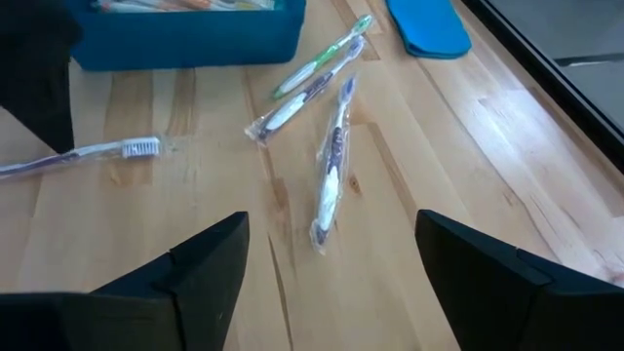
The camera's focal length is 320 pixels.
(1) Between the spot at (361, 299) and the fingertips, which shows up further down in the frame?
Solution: the spot at (361, 299)
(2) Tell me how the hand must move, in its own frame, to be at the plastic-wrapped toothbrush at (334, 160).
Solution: 0.4 inches right / 1.4 inches down / 7.0 inches forward
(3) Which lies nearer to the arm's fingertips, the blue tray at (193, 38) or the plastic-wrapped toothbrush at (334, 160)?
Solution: the plastic-wrapped toothbrush
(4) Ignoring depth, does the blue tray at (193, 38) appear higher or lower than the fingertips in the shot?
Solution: higher
